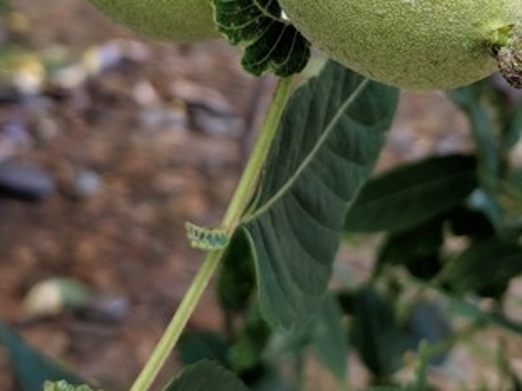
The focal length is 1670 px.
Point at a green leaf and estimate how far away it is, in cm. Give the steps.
Position in the image: (313, 186)
Endpoints: (270, 319), (353, 72)
Size in pixels = sqrt((353 - 270)^2 + (319 - 72)^2) = 261 px
Actual size: about 4.8 cm
Depth = focal length * actual size / size in pixels = 1670 * 4.8 / 261 = 30.7 cm
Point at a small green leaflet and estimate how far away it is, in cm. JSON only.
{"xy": [256, 20], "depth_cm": 26.3}
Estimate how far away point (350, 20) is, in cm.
23.7
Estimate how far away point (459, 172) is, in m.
0.393
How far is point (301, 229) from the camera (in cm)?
30.0
